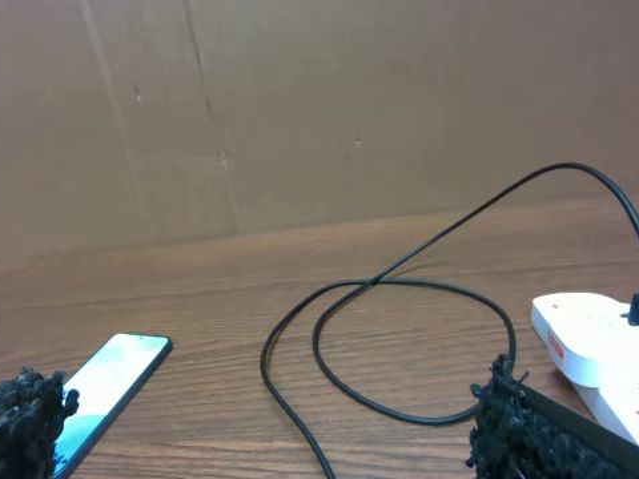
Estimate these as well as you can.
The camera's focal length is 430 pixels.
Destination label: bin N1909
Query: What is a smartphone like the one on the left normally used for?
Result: It is normally used for calling, messaging and running apps.
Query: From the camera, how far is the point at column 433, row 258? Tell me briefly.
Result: Close to 52.0 centimetres.
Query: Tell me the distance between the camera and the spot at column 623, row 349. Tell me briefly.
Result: Estimated at 28.4 centimetres.
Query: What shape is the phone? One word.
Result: Rectangular
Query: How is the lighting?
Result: Fairly even, indoor lighting.
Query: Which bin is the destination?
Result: The destination is bin N1909.
